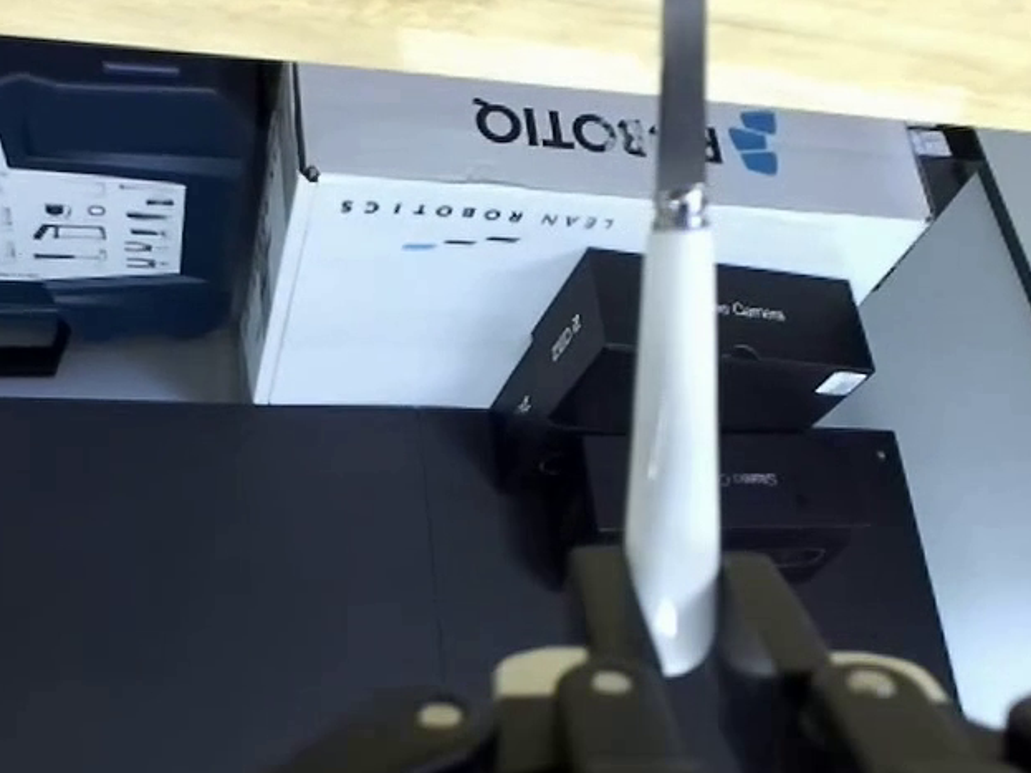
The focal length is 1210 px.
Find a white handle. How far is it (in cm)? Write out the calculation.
Pixel: (671, 525)
Edge pixels: (671, 230), (671, 676)
Size in pixels = 676 - 230 = 446 px
Physical size ≈ 5.9 cm
Depth = focal length · physical size / size in pixels = 1210 · 5.9 / 446 = 16.0 cm
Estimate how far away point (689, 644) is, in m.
0.158
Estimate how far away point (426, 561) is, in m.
0.895
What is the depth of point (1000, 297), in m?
1.253
